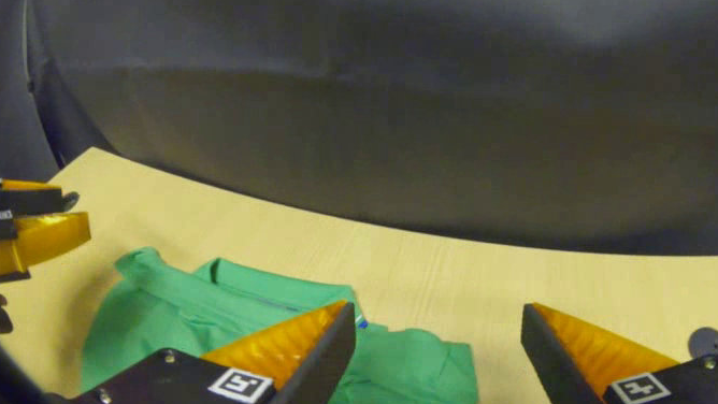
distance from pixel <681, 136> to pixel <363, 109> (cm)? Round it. 27 centimetres
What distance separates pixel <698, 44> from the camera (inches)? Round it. 5 inches
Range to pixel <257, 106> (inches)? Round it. 12 inches
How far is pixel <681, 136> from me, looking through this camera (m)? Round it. 0.18 metres
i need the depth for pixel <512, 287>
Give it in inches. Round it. 11 inches
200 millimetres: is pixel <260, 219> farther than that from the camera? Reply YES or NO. YES
